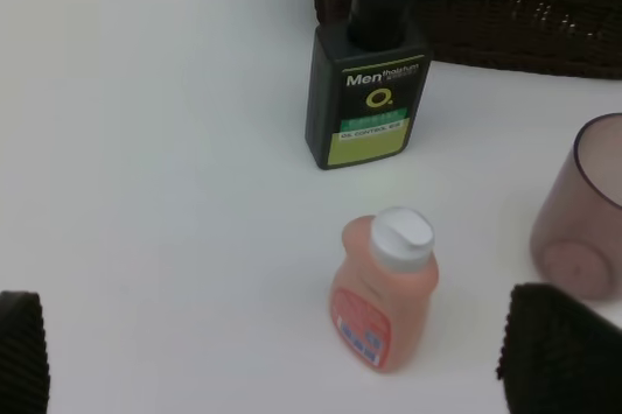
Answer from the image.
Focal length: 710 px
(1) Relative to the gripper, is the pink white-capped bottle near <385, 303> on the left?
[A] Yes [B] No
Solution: B
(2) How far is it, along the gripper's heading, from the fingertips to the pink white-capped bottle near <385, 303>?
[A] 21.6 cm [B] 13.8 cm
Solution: A
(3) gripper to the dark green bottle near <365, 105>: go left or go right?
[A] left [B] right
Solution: B
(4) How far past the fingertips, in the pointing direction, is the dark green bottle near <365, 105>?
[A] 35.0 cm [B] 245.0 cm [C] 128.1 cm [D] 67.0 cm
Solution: A
